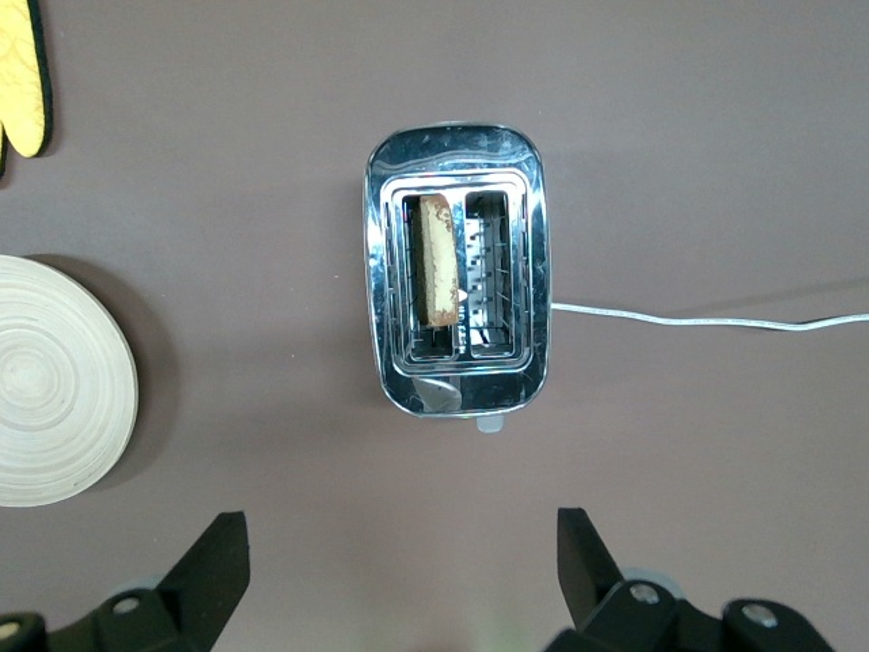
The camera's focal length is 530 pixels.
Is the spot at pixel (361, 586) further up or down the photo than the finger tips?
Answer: Down
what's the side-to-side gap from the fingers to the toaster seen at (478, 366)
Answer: Right 4.8 cm
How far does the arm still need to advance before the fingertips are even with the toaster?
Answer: 28.6 cm
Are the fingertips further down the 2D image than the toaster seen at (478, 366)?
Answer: Yes
